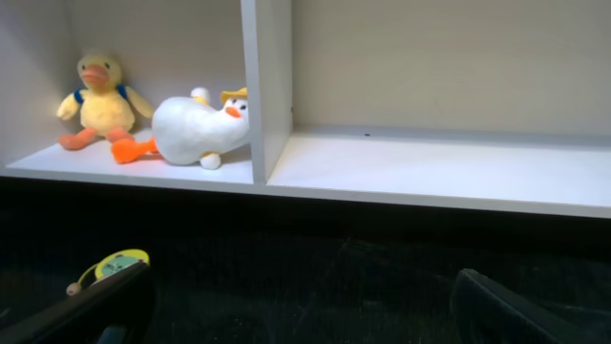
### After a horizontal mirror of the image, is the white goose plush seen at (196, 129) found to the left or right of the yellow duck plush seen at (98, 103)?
left

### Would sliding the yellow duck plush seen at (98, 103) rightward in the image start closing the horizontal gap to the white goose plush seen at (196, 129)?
yes

